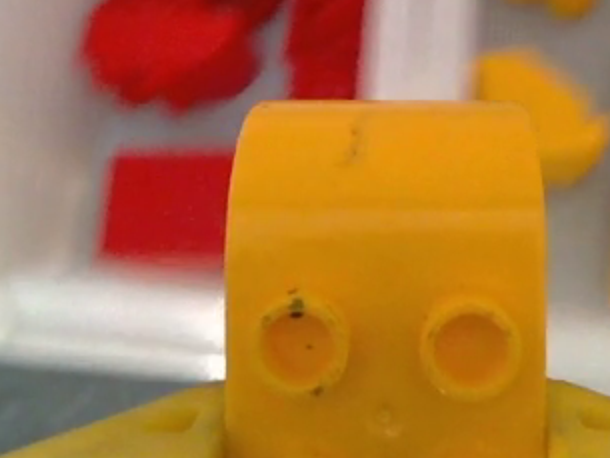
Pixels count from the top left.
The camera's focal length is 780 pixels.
the surface at (x=491, y=143) distance from viewpoint	0.081 m.
proximity winner the surface at (x=469, y=391) vs the surface at (x=37, y=29)	The surface at (x=469, y=391).
deeper of the surface at (x=411, y=307) and the surface at (x=239, y=85)	The surface at (x=239, y=85).
range to the surface at (x=233, y=255)	0.079 m.
range to the surface at (x=311, y=79)	0.232 m.
est. distance the surface at (x=491, y=143) to the surface at (x=411, y=307)	0.019 m.
